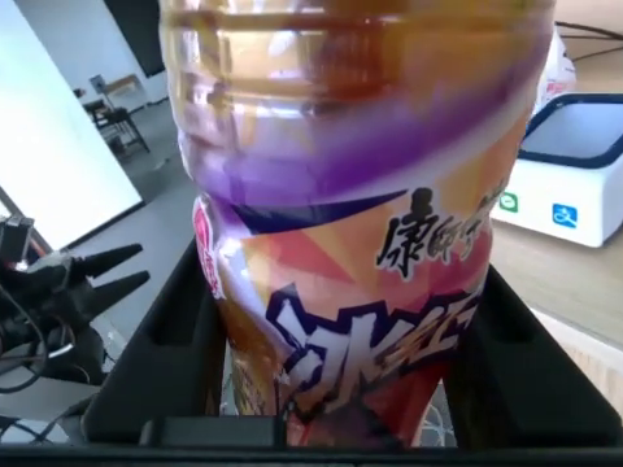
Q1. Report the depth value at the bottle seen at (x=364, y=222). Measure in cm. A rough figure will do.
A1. 7 centimeters

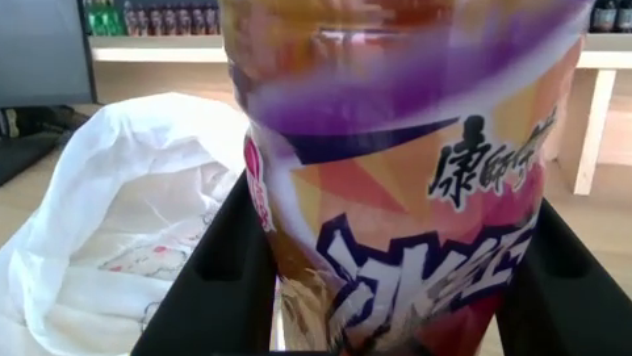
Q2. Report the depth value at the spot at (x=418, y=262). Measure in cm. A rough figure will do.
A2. 7 centimeters

